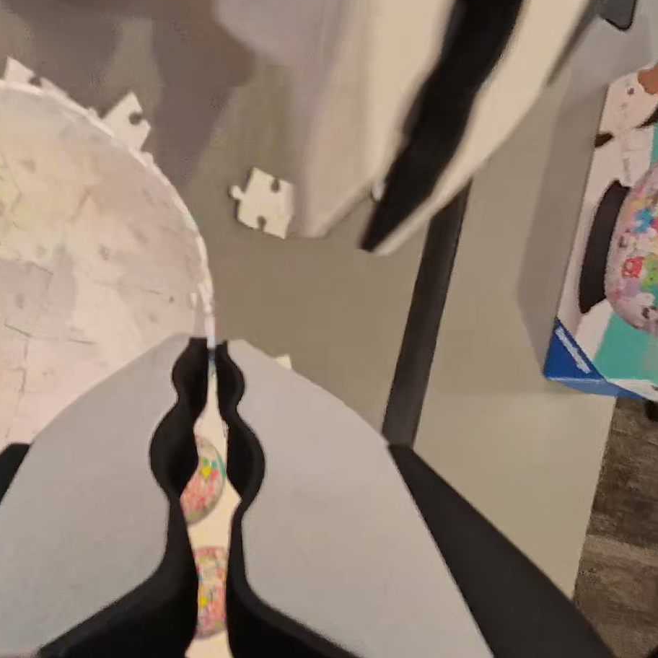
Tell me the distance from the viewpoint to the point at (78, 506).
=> ~74 mm.
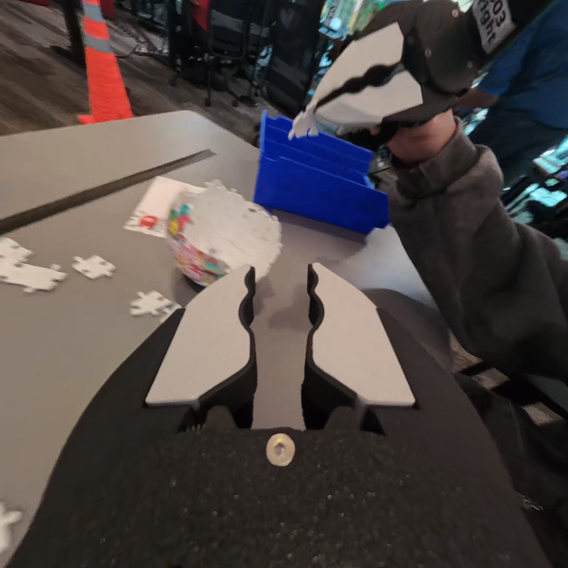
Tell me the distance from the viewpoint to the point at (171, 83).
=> ~2376 mm.
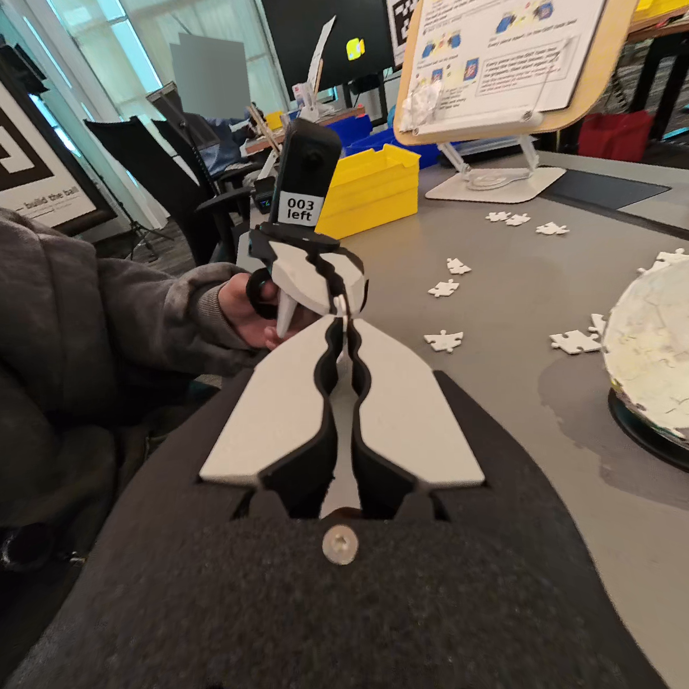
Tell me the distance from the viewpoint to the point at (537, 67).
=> ~412 mm.
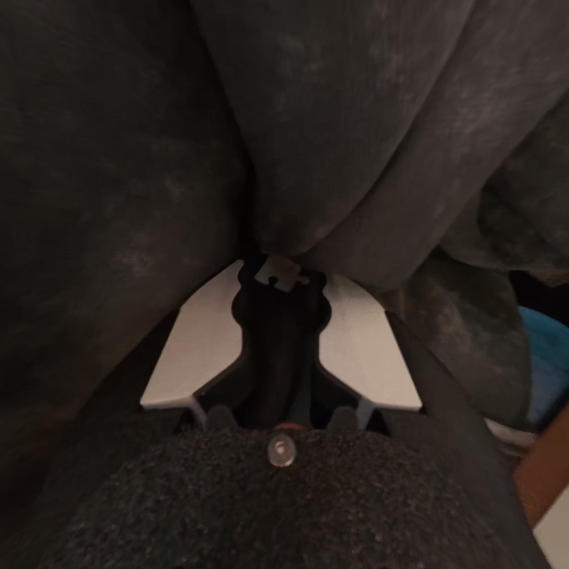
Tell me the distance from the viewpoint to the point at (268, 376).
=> ~135 mm.
